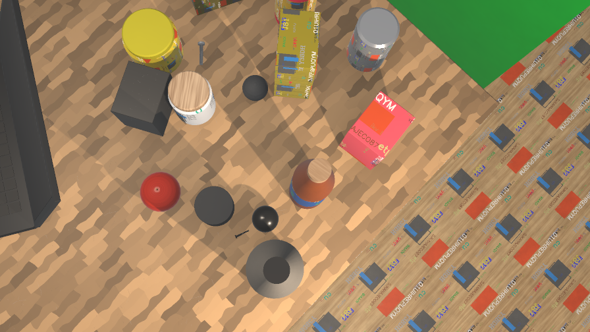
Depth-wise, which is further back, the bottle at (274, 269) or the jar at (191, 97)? the jar
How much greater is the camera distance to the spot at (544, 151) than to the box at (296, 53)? around 105.7 centimeters
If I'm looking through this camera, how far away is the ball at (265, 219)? around 91.8 centimeters
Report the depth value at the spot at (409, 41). around 102.2 centimeters
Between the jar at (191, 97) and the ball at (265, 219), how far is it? around 21.7 centimeters
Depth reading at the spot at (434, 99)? around 100.8 centimeters
